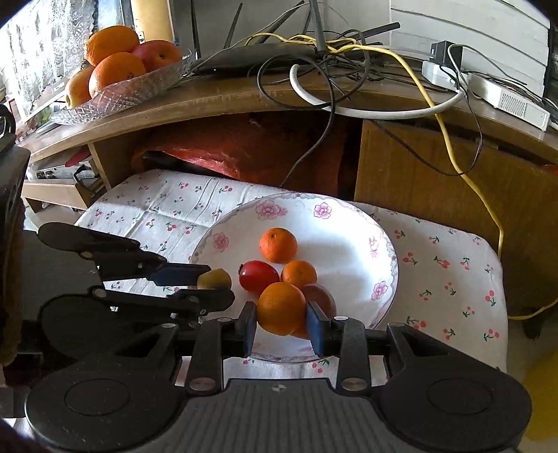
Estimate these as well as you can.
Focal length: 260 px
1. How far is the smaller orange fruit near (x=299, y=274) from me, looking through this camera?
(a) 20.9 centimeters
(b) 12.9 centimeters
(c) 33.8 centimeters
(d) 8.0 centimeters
a
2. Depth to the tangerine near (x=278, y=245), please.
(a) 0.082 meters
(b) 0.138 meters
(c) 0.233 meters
c
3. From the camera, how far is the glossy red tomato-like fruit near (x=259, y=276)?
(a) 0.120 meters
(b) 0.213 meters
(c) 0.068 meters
b
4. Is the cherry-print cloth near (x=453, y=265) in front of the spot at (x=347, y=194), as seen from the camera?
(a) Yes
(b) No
a
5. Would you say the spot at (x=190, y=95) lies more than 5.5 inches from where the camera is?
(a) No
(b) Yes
b
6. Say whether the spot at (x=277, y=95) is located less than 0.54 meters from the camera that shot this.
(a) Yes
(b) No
a
